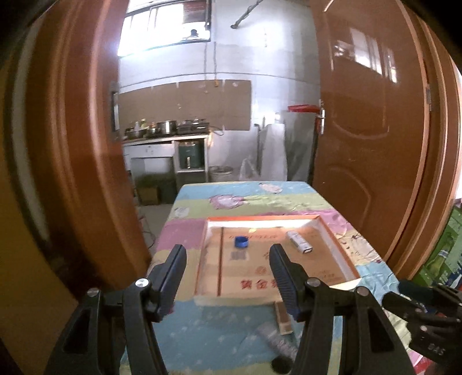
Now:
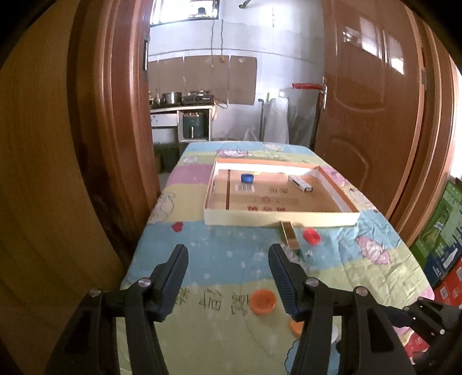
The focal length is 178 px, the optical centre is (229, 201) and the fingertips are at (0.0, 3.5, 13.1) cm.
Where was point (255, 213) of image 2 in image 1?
[248, 294]
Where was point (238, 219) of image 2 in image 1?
[231, 301]
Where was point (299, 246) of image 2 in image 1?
[292, 330]
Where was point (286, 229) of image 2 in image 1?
[280, 310]
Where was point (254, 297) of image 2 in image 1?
out of view
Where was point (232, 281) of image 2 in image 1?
[224, 367]
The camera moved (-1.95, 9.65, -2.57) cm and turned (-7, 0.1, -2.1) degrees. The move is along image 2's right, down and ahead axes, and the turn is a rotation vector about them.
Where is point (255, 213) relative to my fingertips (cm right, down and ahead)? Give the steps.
Match in image 1: (248, 294)
Lens distortion: too large to triangulate
Depth by eye ≈ 27.9 cm
Right of the camera = (x - centre x) * depth / focal length = (255 - 229) * 27.9 / 178 = 4.1 cm
Down from the camera = (y - centre y) * depth / focal length = (213 - 201) * 27.9 / 178 = 1.9 cm
Offset = (right, down, depth) - fingertips = (4.1, 1.9, 27.9) - (0.0, 3.5, 13.1) = (4.1, -1.6, 14.8) cm
If I closed now, would that point be between the fingertips? no
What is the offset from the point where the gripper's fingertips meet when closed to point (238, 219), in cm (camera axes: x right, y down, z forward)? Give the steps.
Match in image 1: (231, 301)
Lens distortion: too large to triangulate
Depth by eye ≈ 28.6 cm
Right of the camera ≈ 1.6 cm
Down from the camera ≈ 2.9 cm
Offset = (right, down, depth) - fingertips = (1.6, 2.9, 28.6) - (0.0, 3.5, 13.1) = (1.6, -0.6, 15.5) cm
If I closed now, would that point be between the fingertips? no
